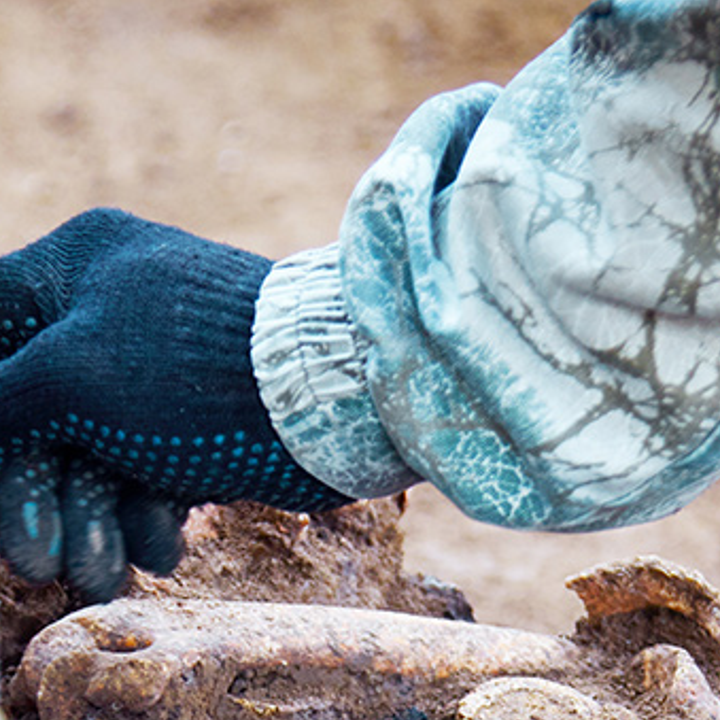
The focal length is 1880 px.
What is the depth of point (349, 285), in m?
0.56
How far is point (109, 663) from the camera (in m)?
0.64
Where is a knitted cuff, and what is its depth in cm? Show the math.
Pixel: (321, 379)
Edge pixels: (281, 262), (362, 498)
Size in pixels = sqrt((362 - 281)**2 + (498 - 262)**2) = 250 px
Actual size ~ 7.5 cm
Depth = focal length * actual size / size in pixels = 1880 * 7.5 / 250 = 56.4 cm
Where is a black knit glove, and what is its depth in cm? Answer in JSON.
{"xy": [107, 402], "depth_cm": 57.6}
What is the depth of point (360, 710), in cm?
66.8
